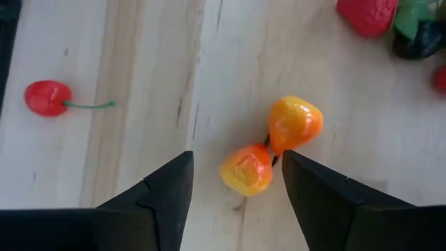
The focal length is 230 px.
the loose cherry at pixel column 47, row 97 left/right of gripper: left
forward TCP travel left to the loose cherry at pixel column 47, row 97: 4.7 cm
